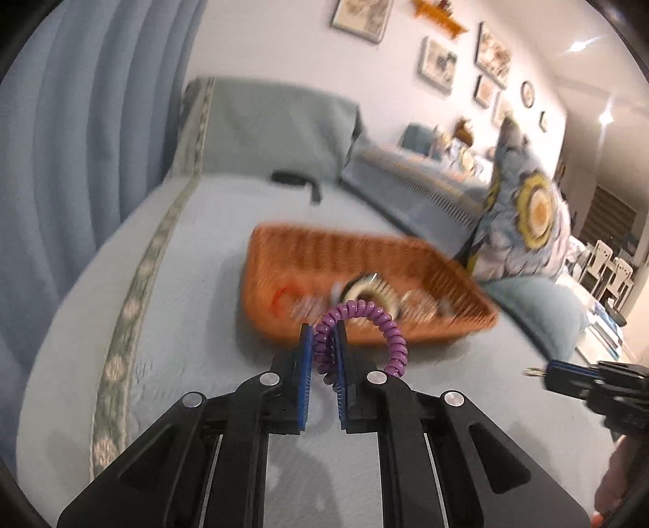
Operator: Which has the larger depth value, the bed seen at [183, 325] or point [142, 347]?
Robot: The bed seen at [183, 325]
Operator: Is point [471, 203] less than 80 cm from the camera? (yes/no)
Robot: Yes
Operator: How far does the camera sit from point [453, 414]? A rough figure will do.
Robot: 6 cm
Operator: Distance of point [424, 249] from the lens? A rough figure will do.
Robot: 38 cm
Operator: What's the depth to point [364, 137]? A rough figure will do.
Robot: 107 cm
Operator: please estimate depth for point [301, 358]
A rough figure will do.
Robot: 9 cm
